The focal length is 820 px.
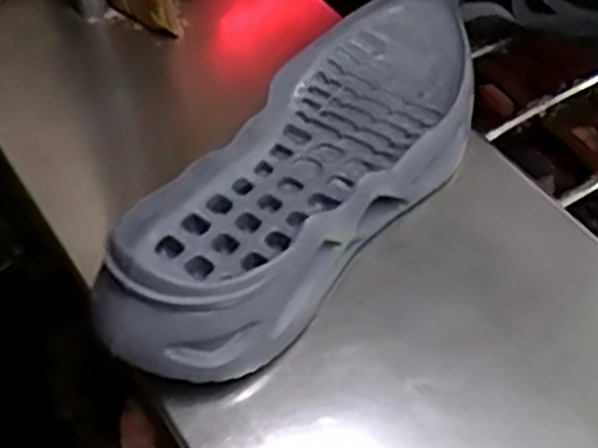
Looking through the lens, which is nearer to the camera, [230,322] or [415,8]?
[230,322]

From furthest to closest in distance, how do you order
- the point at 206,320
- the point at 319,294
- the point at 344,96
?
1. the point at 344,96
2. the point at 319,294
3. the point at 206,320

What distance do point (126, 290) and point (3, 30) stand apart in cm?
27.8

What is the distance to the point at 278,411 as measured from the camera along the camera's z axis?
1.231ft

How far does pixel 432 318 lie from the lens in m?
0.414

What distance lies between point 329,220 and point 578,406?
0.147m

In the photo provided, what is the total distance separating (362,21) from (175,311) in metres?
0.242

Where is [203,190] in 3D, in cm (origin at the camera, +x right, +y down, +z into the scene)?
(-4.9, -1.7, 42.4)

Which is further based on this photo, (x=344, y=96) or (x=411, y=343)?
(x=344, y=96)

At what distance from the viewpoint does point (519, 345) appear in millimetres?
406

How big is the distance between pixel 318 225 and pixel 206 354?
0.261 ft

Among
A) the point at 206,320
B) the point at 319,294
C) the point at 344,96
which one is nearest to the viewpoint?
the point at 206,320

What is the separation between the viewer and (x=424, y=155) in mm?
438

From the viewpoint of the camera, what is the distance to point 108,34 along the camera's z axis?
571mm

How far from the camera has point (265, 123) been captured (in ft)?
1.503

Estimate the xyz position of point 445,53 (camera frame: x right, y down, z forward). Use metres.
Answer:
(0.089, -0.104, 0.494)

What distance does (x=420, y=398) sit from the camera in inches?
15.15

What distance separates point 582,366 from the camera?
39.5cm

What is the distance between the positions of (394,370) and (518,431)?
2.52 inches

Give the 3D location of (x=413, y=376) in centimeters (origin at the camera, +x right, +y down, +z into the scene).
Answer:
(5.5, 7.3, 39.3)

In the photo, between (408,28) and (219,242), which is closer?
(219,242)

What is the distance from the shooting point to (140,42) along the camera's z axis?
56.1cm

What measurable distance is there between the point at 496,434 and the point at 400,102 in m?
0.203
